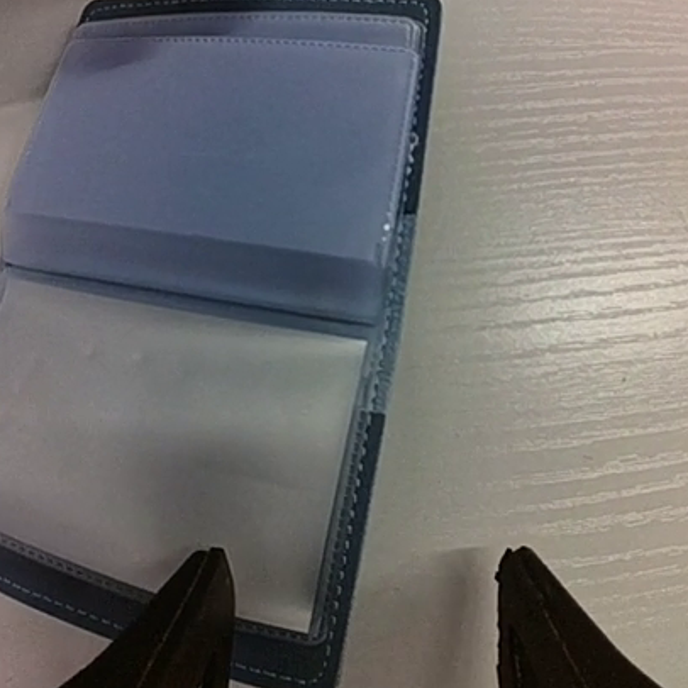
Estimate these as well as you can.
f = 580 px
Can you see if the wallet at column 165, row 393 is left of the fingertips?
yes

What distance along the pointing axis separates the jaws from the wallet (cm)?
3.3 centimeters

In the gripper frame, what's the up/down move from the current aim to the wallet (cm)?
up: 1.7 centimeters

